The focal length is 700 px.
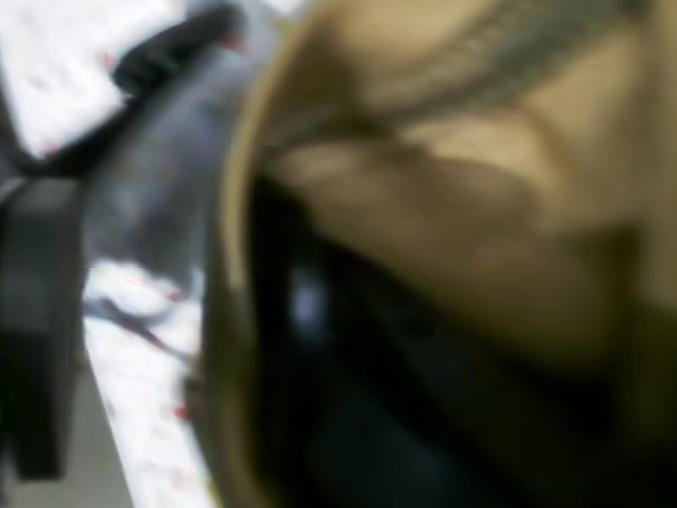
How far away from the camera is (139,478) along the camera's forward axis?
0.899 feet

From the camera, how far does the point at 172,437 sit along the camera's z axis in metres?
0.267

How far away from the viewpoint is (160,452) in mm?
269

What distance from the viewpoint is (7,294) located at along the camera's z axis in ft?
0.264
